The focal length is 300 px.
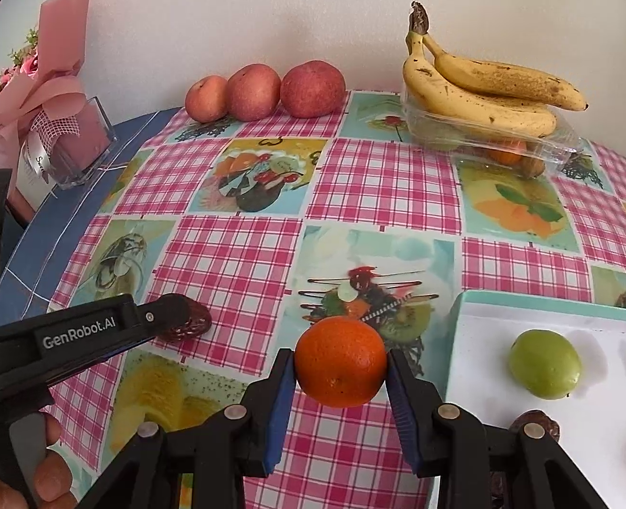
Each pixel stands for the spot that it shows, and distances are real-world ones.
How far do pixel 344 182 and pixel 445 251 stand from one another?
106mm

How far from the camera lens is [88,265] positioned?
10.27 inches

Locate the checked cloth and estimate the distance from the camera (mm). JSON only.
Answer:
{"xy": [378, 182], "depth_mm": 246}

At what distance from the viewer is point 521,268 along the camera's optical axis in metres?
0.180

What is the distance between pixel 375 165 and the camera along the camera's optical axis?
0.262m

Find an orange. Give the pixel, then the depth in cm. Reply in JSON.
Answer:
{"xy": [340, 361], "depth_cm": 10.3}

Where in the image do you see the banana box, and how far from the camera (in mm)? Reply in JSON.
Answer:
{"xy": [488, 130], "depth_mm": 203}

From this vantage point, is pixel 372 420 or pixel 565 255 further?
pixel 565 255

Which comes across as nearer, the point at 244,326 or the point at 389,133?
the point at 244,326

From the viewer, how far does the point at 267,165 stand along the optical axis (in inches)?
11.11

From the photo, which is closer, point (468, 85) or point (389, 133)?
point (468, 85)

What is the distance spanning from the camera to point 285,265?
0.217 meters

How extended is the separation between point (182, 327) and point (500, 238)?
24.1 cm

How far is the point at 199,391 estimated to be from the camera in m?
0.173

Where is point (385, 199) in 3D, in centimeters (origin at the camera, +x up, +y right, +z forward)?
(4.5, 5.8, 23.3)

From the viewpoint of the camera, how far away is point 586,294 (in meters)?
0.156

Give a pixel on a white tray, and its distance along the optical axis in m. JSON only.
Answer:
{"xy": [579, 317], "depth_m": 0.139}

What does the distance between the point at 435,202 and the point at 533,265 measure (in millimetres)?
95

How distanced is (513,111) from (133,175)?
440 millimetres

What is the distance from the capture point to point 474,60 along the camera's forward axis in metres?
0.210

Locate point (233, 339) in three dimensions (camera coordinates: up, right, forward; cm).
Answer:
(-5.7, -5.6, 19.1)
